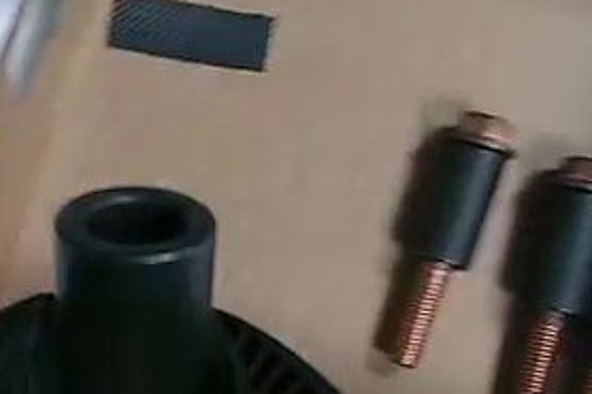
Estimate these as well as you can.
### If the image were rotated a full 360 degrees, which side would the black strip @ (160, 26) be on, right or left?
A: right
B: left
B

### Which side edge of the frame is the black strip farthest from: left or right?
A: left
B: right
B

